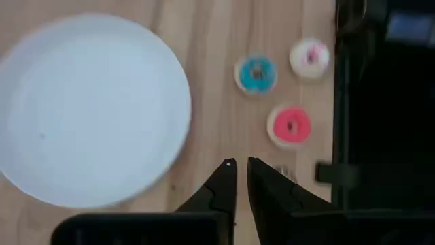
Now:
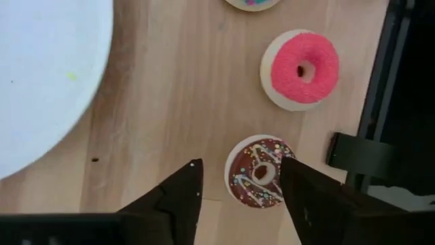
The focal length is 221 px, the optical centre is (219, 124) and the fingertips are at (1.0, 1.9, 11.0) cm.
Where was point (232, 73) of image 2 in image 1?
[250, 130]
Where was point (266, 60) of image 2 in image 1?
[269, 122]
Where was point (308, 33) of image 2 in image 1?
[290, 107]
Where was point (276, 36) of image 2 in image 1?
[273, 107]
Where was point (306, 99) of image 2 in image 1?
[295, 142]
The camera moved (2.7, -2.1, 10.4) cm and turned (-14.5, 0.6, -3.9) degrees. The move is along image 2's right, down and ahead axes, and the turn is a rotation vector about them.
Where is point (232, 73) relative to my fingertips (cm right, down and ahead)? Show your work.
Same point in image 1: (250, 130)
Lens distortion: small
Corrected for the turn = (250, 130) rotated by (14.5, -0.6, 3.9) degrees = (250, 75)
Parallax in x = 250 - 232 = 18 px
Pixels from centre = 250 - 219 = 31 px
Depth = (focal length * move right - pixels from centre * move ahead) / parallax = (221 * 2.7 - 31 * 10.4) / 18 = (596.7 - 322.4) / 18 = 274.3 / 18 = 15.2 cm
Right of the camera = (x - centre x) * depth / focal length = (232 - 219) * 15.2 / 221 = 0.9 cm
Down from the camera = (y - centre y) * depth / focal length = (73 - 124) * 15.2 / 221 = -3.5 cm
From the fingertips = (right, down, depth) - fingertips = (0.9, -3.5, 15.2) - (1.0, 1.9, 11.0) = (-0.1, -5.4, 4.2) cm
Between the fingers? no
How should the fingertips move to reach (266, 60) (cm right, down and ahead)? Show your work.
Same point in image 1: (269, 122)
Lens distortion: small
Corrected for the turn = (269, 122) rotated by (14.5, -0.6, 3.9) degrees = (270, 68)
Parallax in y = 68 - 60 = 8 px, too small to triangulate
Depth: about 14.0 cm
Right of the camera = (x - centre x) * depth / focal length = (266 - 219) * 14.0 / 221 = 3.0 cm
Down from the camera = (y - centre y) * depth / focal length = (60 - 124) * 14.0 / 221 = -4.1 cm
From the fingertips = (right, down, depth) - fingertips = (3.0, -4.1, 14.0) - (1.0, 1.9, 11.0) = (2.0, -6.0, 3.0) cm
Between the fingers? no
